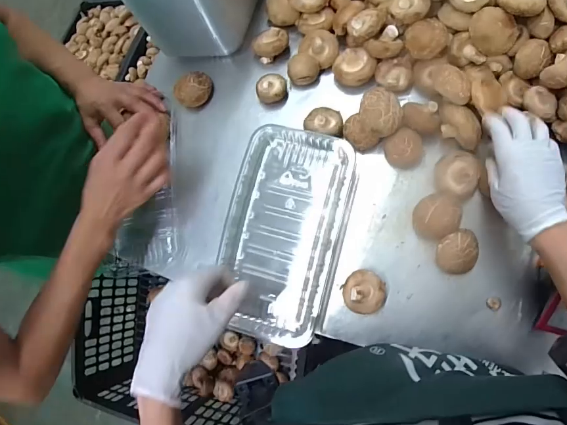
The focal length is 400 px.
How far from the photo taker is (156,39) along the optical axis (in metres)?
0.51

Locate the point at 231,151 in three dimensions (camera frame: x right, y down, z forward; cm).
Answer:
(-7.1, -7.8, 52.7)

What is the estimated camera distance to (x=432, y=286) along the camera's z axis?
444mm

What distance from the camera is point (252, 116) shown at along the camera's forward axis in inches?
20.90

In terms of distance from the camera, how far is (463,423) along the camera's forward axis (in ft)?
0.67

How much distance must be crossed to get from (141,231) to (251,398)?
0.33 m

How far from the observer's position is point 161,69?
0.55 m

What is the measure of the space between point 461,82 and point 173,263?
1.328ft

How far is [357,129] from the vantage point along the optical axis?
18.00 inches

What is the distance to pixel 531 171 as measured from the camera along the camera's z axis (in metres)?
0.33

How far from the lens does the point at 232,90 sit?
53.6cm

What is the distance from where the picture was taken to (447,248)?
0.42 metres

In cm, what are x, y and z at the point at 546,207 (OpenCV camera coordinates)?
(23.6, -0.8, 31.1)

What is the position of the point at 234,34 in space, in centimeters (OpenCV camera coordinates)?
(-8.1, -23.7, 51.0)

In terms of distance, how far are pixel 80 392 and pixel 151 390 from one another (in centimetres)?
62.2
